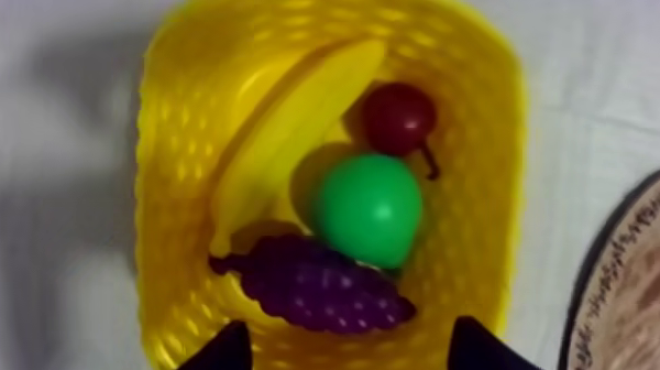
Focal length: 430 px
3D dist the spot at (x=154, y=76) to the spot at (x=219, y=262) - 5 in
the yellow basket at (x=163, y=219) depth value - 8 in
the spot at (x=199, y=222) distance to camera - 10 in
the spot at (x=157, y=308) camera range - 8 in
